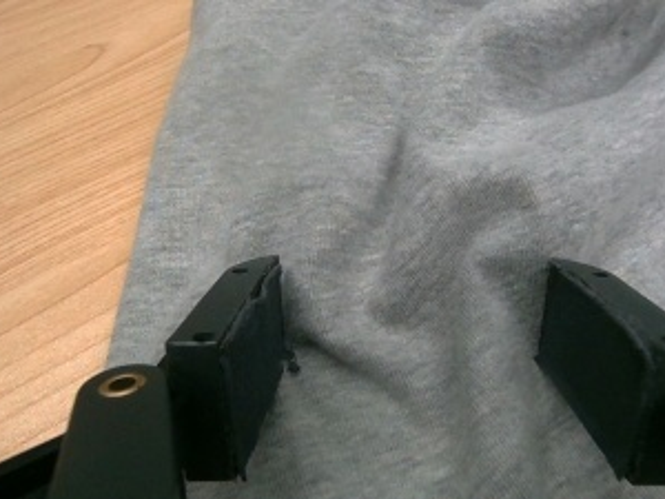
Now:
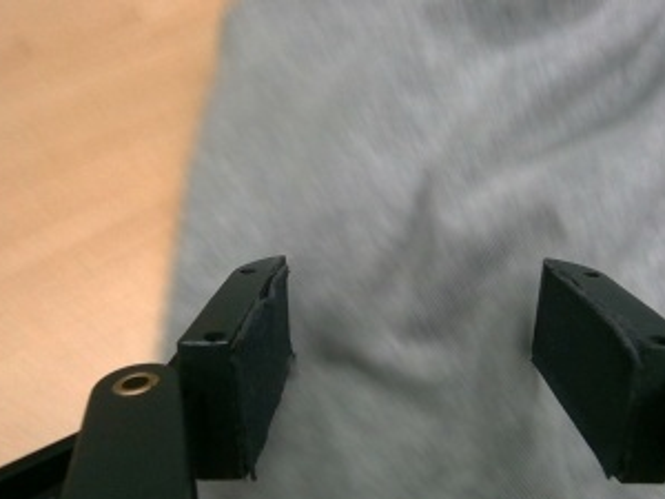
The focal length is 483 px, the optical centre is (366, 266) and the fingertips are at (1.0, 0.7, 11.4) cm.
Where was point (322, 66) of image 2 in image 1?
[286, 42]
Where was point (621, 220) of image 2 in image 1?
[618, 201]
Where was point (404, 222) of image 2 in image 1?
[373, 199]
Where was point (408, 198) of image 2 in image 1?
[379, 173]
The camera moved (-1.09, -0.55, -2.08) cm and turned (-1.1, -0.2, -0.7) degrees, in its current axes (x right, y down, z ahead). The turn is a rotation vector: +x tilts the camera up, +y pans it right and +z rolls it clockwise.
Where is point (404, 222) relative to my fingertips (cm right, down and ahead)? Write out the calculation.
Same point in image 1: (373, 199)
Lens distortion: small
Corrected for the turn = (373, 199) rotated by (1.1, 0.2, 0.7) degrees = (376, 190)
Parallax in y = 190 - 222 = -32 px
Pixels from centre = 190 - 266 = -76 px
Depth = (focal length * move down - pixels from centre * move ahead) / parallax = (483 * (-0.55) - (-76) * (-2.08)) / (-32) = (-265.65 - 158.08) / (-32) = -423.73 / (-32) = 13.2 cm
Right of the camera = (x - centre x) * depth / focal length = (404 - 366) * 13.2 / 483 = 1.0 cm
Down from the camera = (y - centre y) * depth / focal length = (222 - 266) * 13.2 / 483 = -1.2 cm
Offset = (right, down, depth) - fingertips = (1.0, -1.2, 13.2) - (1.0, 0.7, 11.4) = (0.0, -1.9, 1.8) cm
Between the fingers? no
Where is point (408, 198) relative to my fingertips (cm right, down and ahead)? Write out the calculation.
Same point in image 1: (379, 173)
Lens distortion: small
Corrected for the turn = (379, 173) rotated by (1.1, 0.2, 0.7) degrees = (382, 164)
Parallax in y = 164 - 198 = -34 px
Pixels from centre = 164 - 266 = -102 px
Depth = (focal length * move down - pixels from centre * move ahead) / parallax = (483 * (-0.55) - (-102) * (-2.08)) / (-34) = (-265.65 - 212.16) / (-34) = -477.81 / (-34) = 14.1 cm
Right of the camera = (x - centre x) * depth / focal length = (408 - 366) * 14.1 / 483 = 1.2 cm
Down from the camera = (y - centre y) * depth / focal length = (198 - 266) * 14.1 / 483 = -2.0 cm
Offset = (right, down, depth) - fingertips = (1.2, -2.0, 14.1) - (1.0, 0.7, 11.4) = (0.2, -2.7, 2.7) cm
Between the fingers? no
